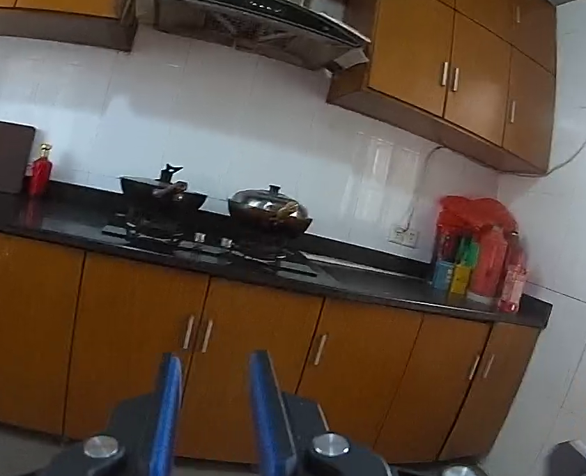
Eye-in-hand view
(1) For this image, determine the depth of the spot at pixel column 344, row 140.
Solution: Looks like 1.95m.
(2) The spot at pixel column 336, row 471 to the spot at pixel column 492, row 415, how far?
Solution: 2.09m
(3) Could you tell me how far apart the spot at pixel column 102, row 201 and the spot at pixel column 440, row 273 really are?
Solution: roughly 1.58m
